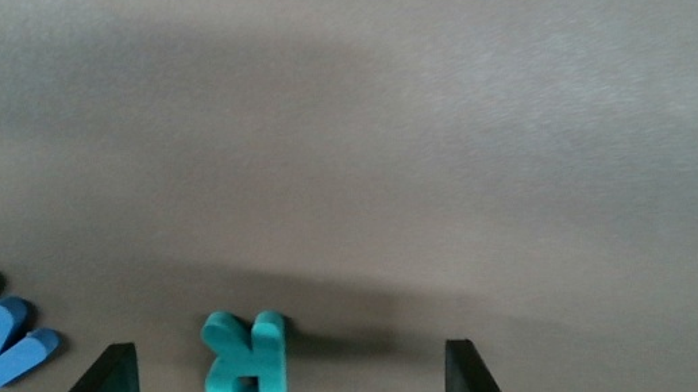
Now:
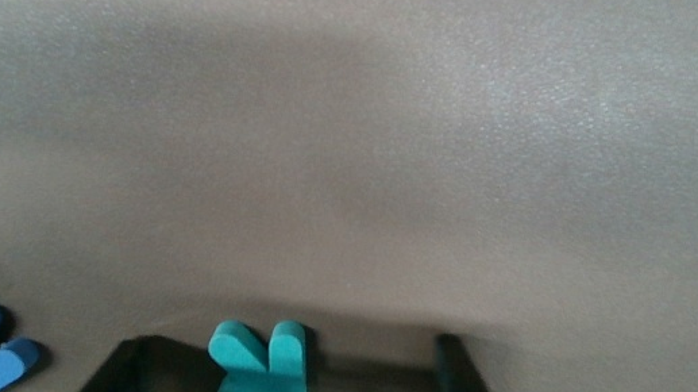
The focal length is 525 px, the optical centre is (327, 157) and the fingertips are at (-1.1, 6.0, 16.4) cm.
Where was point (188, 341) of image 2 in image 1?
[185, 325]
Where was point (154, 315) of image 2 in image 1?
[156, 307]
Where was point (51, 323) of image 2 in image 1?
[68, 315]
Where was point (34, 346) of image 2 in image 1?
[54, 334]
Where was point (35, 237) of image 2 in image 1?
[54, 242]
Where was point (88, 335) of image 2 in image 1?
[99, 325]
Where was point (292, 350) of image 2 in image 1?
[273, 335]
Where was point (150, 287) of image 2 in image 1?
[152, 282]
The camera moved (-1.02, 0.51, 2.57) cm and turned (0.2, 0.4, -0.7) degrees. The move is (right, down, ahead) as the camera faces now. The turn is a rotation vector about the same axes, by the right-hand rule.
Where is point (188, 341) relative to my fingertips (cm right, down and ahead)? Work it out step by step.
Match in image 1: (185, 325)
Lens distortion: small, but the parallax is too slight for a reliable depth
Depth ≈ 14.8 cm
Right of the camera = (x − centre x) × depth / focal length = (188 − 327) × 14.8 / 525 = -3.9 cm
Down from the camera = (y − centre y) × depth / focal length = (341 − 157) × 14.8 / 525 = 5.2 cm
From the fingertips = (right, down, depth) − fingertips = (-3.9, 5.2, 14.8) − (-1.1, 6.0, 16.4) = (-2.8, -0.8, -1.6) cm
Is that point where the fingertips would close? maybe
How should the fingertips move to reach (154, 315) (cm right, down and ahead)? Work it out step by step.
Match in image 1: (156, 307)
Lens distortion: small
Without the rotation = (156, 307) rotated by (-0.2, -0.4, 0.7) degrees = (150, 307)
Disparity in y = 307 − 315 = -8 px, too small to triangulate
Depth ≈ 14.7 cm
Right of the camera = (x − centre x) × depth / focal length = (154 − 327) × 14.7 / 525 = -4.8 cm
Down from the camera = (y − centre y) × depth / focal length = (315 − 157) × 14.7 / 525 = 4.4 cm
From the fingertips = (right, down, depth) − fingertips = (-4.8, 4.4, 14.7) − (-1.1, 6.0, 16.4) = (-3.7, -1.6, -1.7) cm
Is that point where the fingertips would close? maybe
